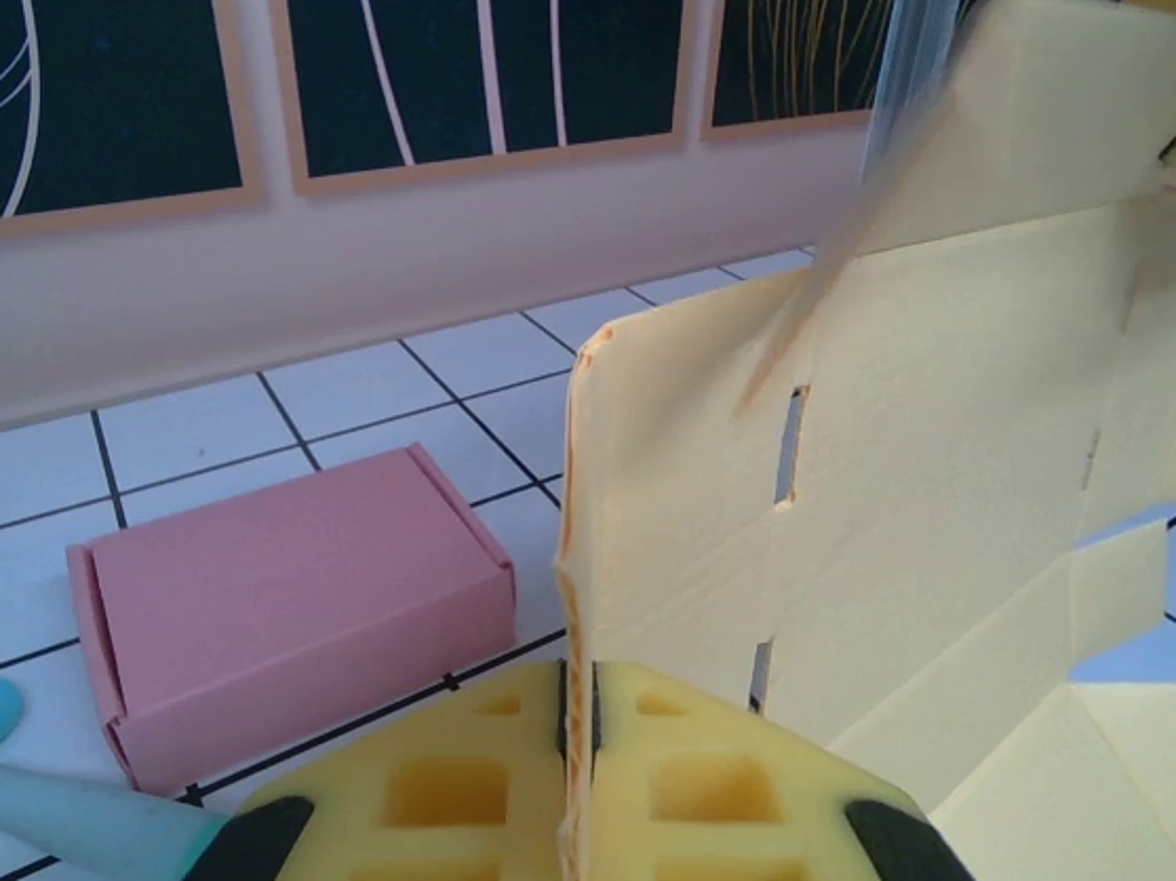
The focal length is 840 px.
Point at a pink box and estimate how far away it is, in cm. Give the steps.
Pixel: (249, 620)
Edge pixels: (90, 680), (502, 550)
Size in pixels = sqrt((502 - 90)**2 + (680 - 550)**2) = 432 px
Actual size ~ 15.4 cm
Distance from the camera = focal length * actual size / size in pixels = 840 * 15.4 / 432 = 29.9 cm
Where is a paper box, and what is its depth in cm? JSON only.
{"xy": [1008, 350], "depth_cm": 16.7}
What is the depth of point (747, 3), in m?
0.68
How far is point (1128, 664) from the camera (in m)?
0.35
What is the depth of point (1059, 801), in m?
0.24
